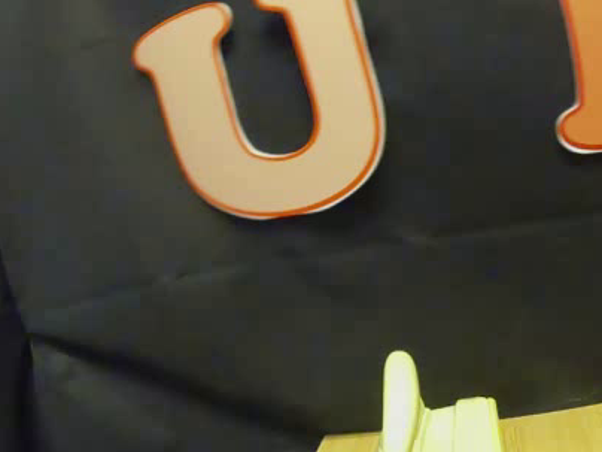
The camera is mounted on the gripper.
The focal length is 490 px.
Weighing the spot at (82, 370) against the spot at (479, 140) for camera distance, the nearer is the spot at (479, 140).
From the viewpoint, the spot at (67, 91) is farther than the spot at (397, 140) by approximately 7.7 centimeters.
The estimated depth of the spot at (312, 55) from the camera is 45.8 centimeters.
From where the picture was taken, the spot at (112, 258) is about 57.6 centimeters away.
